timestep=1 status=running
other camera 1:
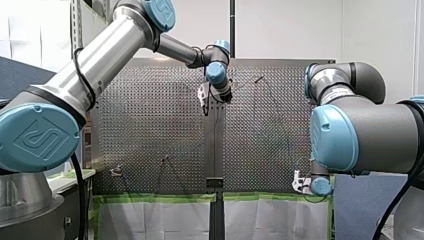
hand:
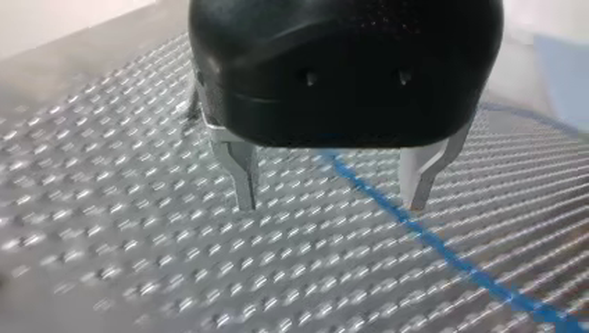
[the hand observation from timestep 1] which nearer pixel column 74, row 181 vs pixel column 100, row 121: pixel column 74, row 181
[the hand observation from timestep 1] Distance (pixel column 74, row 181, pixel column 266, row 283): 0.124 m
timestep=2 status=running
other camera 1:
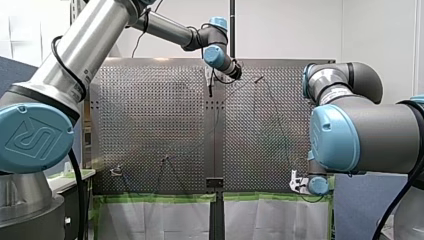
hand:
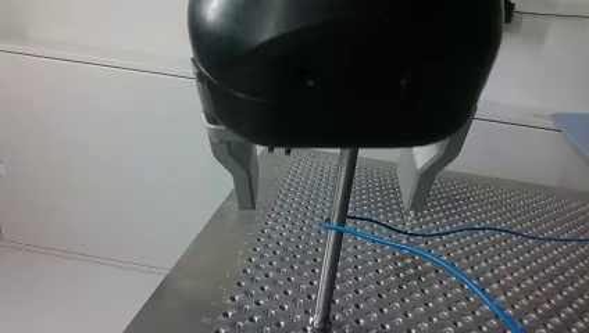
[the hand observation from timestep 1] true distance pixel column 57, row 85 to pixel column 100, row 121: 0.050 m
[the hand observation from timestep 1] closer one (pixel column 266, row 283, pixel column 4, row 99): pixel column 266, row 283
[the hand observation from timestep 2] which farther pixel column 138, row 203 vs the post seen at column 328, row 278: pixel column 138, row 203
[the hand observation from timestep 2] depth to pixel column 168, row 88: 1.228 m
